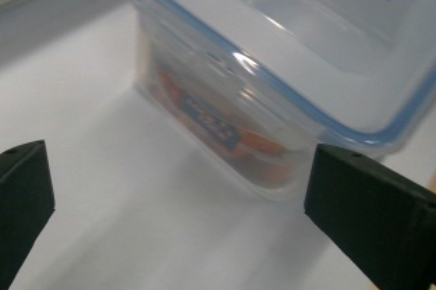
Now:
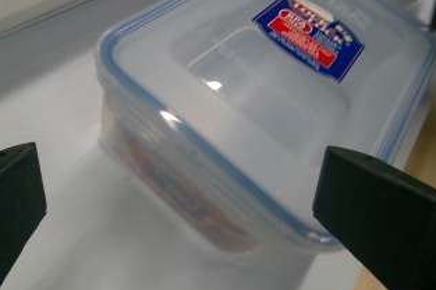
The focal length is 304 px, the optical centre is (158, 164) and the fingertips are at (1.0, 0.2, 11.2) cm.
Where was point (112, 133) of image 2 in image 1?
[146, 68]
